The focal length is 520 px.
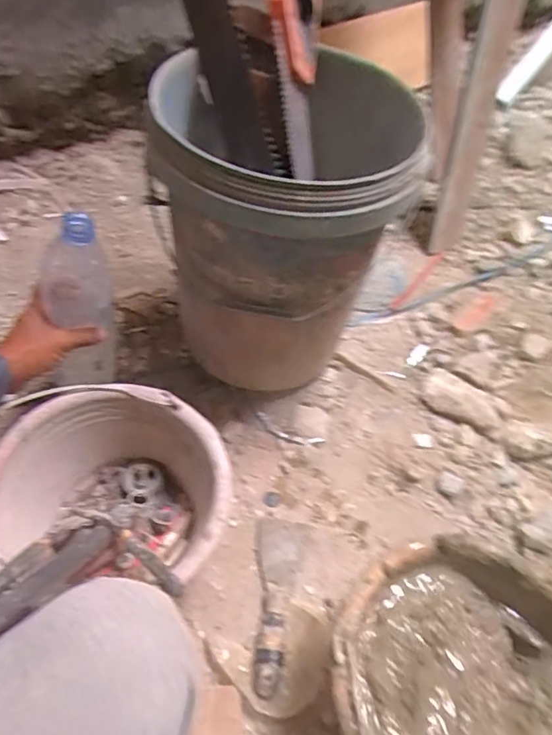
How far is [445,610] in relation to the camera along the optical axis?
1.659 ft

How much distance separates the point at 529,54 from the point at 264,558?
4.442ft

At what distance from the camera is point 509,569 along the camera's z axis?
52.3 centimetres

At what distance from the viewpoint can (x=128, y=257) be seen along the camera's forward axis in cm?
95.5

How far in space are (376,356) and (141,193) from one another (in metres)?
0.569

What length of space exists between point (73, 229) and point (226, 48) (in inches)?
13.17

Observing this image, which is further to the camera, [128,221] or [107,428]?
[128,221]

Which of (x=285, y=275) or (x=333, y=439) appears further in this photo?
(x=333, y=439)

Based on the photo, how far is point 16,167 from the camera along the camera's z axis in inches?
39.99

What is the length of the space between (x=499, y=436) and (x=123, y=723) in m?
0.688

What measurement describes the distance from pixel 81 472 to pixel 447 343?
62.0cm

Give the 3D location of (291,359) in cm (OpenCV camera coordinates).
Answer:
(2.2, -1.2, 75.4)

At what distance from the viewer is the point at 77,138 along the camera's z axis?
106.5 centimetres

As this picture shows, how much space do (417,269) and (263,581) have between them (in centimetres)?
65.4

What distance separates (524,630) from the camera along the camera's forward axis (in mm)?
523

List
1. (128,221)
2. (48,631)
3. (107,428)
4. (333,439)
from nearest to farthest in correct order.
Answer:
1. (48,631)
2. (107,428)
3. (333,439)
4. (128,221)

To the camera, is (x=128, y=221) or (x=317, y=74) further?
(x=128, y=221)

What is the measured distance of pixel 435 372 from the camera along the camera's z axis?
0.855 meters

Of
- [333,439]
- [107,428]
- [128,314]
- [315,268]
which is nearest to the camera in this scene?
[315,268]

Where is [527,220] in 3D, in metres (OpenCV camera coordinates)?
(0.533, -0.313, 1.115)

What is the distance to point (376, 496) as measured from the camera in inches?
29.22

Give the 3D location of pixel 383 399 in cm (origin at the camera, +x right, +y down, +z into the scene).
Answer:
(17.3, 5.2, 83.8)

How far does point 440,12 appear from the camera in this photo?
3.212ft
